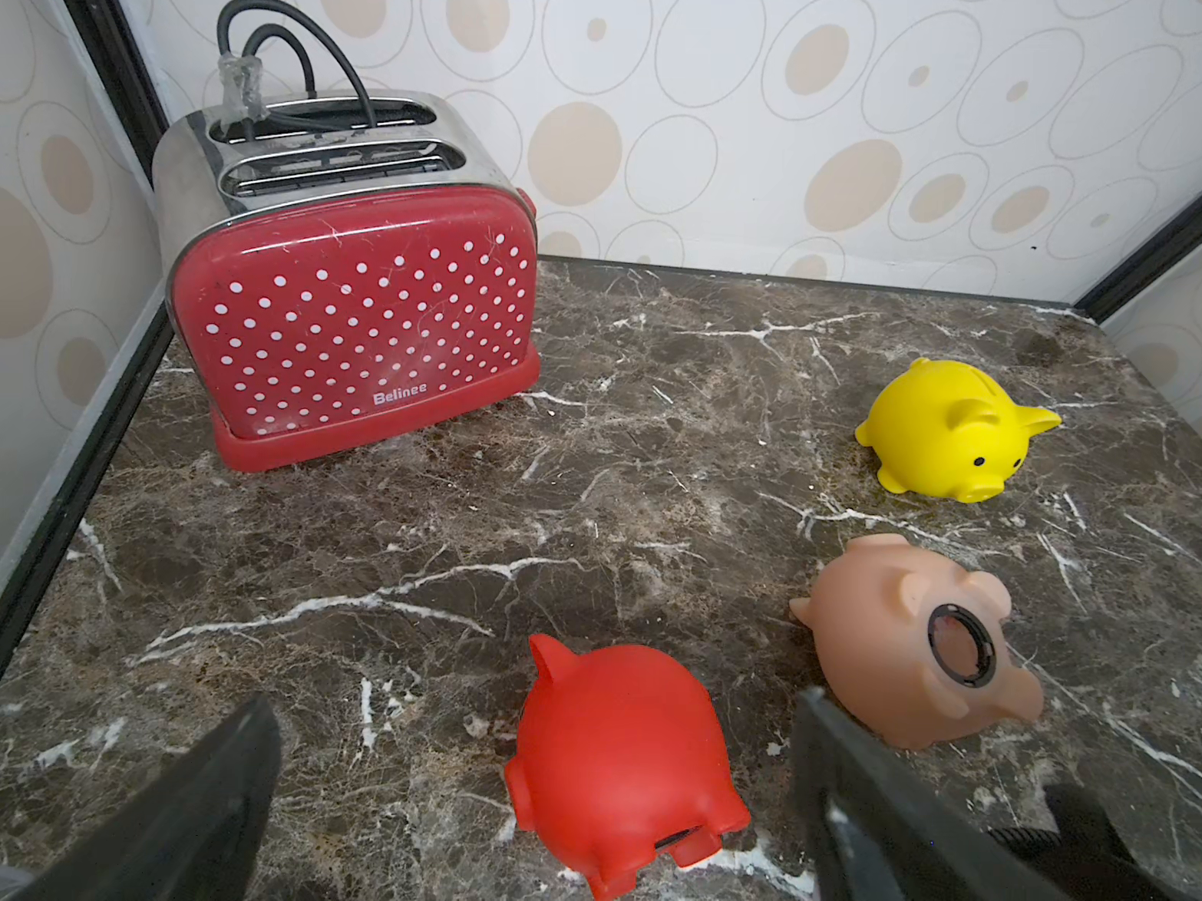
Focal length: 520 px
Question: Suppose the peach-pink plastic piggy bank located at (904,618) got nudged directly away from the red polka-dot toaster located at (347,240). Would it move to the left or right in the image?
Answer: right

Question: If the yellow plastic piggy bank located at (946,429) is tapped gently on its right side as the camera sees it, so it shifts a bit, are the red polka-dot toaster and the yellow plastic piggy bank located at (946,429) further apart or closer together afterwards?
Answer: closer together

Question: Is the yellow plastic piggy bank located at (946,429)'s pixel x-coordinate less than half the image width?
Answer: no

